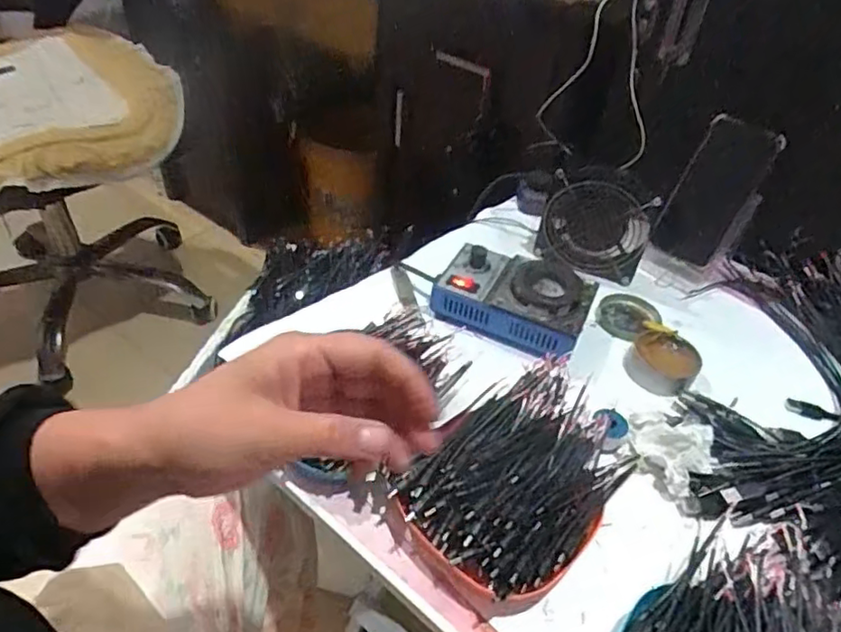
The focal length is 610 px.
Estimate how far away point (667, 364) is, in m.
0.59
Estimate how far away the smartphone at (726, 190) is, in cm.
71.4
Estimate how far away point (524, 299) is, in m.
0.60
